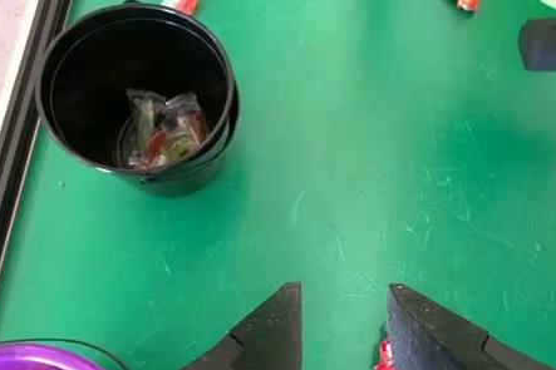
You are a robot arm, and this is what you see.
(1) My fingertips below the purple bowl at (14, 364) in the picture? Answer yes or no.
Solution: no
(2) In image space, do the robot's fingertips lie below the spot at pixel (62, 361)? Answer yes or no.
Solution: no
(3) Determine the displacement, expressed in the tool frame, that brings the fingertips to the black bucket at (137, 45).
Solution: left 163 mm; up 86 mm; forward 292 mm
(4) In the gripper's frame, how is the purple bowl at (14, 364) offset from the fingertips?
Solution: left 190 mm; down 105 mm; forward 105 mm
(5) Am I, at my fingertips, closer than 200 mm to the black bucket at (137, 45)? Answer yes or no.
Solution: no
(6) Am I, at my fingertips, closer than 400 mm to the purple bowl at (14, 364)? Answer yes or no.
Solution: yes
